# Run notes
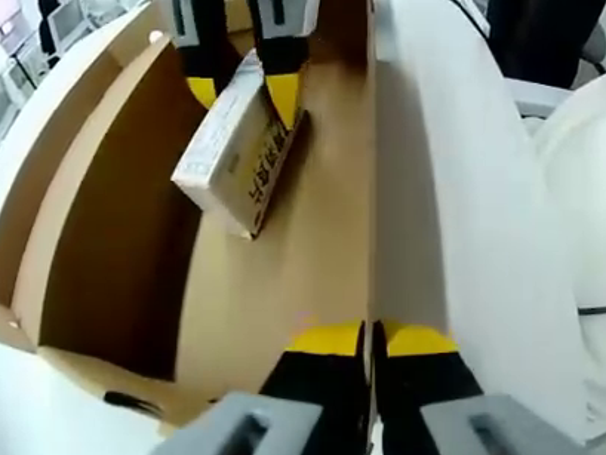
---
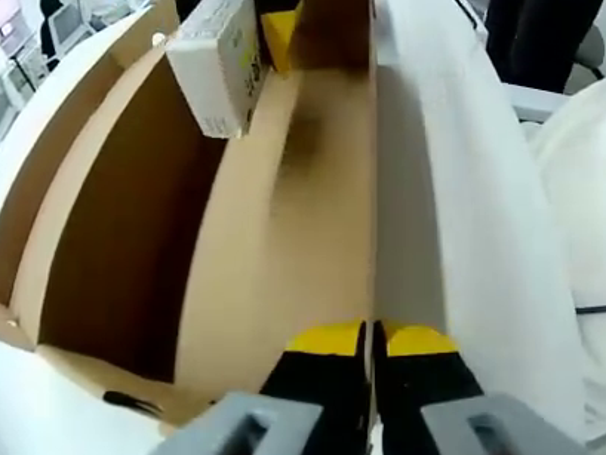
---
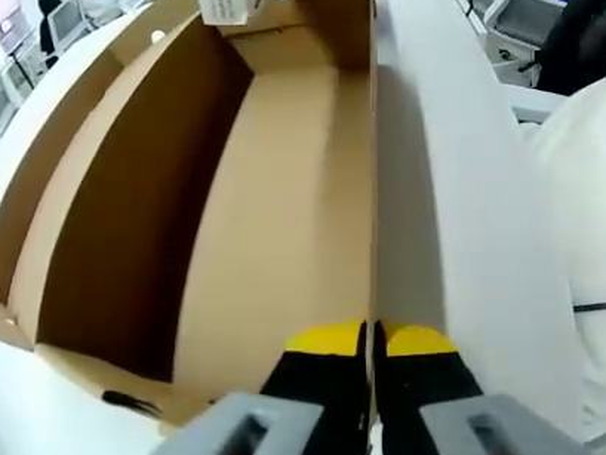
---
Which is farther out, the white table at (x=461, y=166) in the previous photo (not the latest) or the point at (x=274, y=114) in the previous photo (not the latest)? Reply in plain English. The point at (x=274, y=114) in the previous photo (not the latest) is further away.
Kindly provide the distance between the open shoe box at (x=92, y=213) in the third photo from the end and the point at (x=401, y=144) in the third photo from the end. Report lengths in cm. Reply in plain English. They're about 21.6 cm apart.
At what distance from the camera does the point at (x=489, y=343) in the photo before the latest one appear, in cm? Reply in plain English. Roughly 14.7 cm from the viewpoint.
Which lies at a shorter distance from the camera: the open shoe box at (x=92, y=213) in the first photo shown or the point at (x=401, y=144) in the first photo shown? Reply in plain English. The open shoe box at (x=92, y=213) in the first photo shown is closer.
